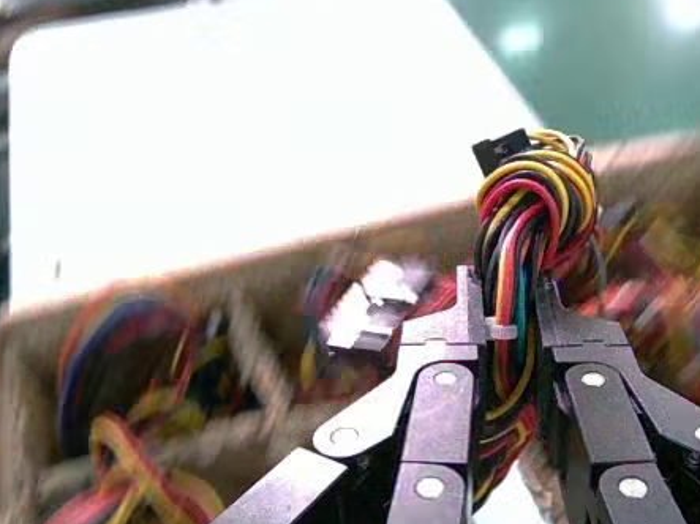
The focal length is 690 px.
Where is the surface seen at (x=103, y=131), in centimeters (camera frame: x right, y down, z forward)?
(-26.9, -14.4, 82.3)

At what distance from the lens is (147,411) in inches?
11.47

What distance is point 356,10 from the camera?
975mm

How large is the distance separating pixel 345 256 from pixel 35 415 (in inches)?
5.69

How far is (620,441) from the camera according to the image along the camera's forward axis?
0.09 m

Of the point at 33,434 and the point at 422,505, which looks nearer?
the point at 422,505

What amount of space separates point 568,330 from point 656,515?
0.173ft

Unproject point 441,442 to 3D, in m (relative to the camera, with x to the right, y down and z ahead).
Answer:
(0.013, 0.026, 0.097)

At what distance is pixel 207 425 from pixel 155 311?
52 millimetres

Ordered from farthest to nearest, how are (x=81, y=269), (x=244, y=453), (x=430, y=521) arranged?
1. (x=81, y=269)
2. (x=244, y=453)
3. (x=430, y=521)

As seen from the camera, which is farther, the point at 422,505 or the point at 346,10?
the point at 346,10

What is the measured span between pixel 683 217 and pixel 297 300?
0.22 meters

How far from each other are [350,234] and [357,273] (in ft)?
0.07

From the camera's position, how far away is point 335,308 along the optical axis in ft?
1.02

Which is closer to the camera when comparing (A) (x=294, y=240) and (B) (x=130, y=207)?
(A) (x=294, y=240)

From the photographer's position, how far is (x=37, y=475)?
281 millimetres

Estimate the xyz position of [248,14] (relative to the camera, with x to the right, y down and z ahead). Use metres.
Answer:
(-0.132, -0.335, 0.978)

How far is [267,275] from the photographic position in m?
0.33

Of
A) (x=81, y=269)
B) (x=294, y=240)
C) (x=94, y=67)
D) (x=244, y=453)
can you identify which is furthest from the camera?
(x=94, y=67)

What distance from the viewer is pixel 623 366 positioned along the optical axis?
0.374ft

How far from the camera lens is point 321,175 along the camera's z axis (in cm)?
75.1

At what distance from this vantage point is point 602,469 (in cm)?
8.9

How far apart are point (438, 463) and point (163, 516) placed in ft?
0.62
